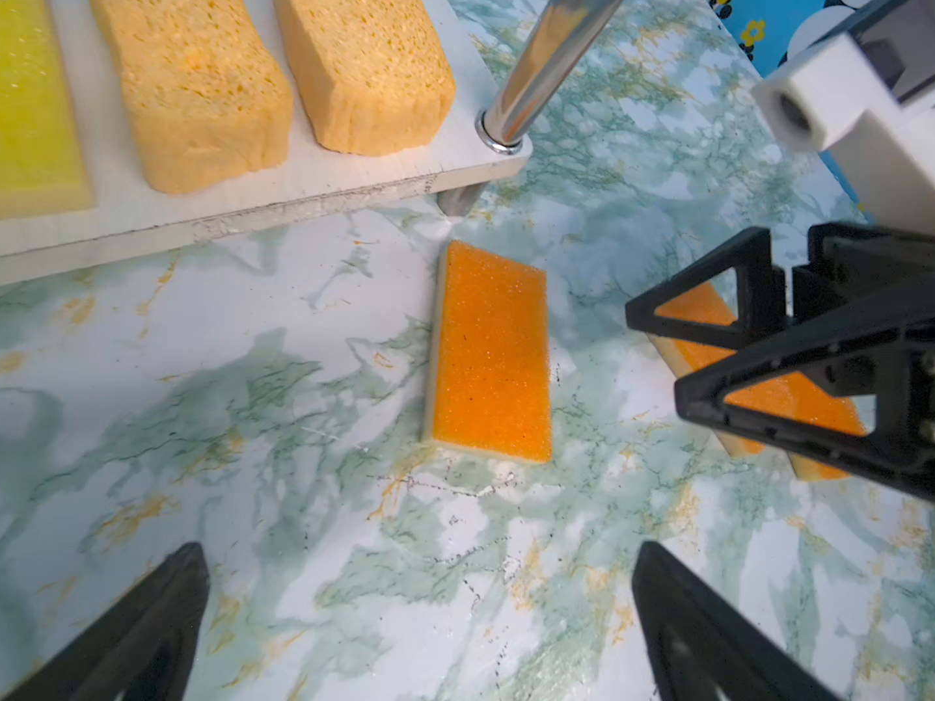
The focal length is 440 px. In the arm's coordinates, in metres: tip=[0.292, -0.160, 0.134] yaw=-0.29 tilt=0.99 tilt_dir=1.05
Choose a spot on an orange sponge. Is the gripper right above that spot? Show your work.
Orange sponge: at (492, 357)
Where the gripper would land: (321, 564)
Gap right in the image ≈ 0.084 m
Gap up in the image ≈ 0.098 m
Image right, in the arm's axes = (cos(yaw), sin(yaw)) = (cos(-0.29), sin(-0.29)) = (0.958, -0.286)
Image up, in the arm's axes = (-sin(yaw), cos(yaw)) = (0.286, 0.958)
Move = gap right × image right + gap up × image up = 0.084 × (0.958, -0.286) + 0.098 × (0.286, 0.958) = (0.108, 0.070) m
New position = tip + move = (0.292, -0.160) + (0.108, 0.070) = (0.400, -0.090) m
Distance to move = √(0.108² + 0.070²) = 0.129 m
Lined up (within 0.02 m)? 0.129 ≥ 0.02, so no
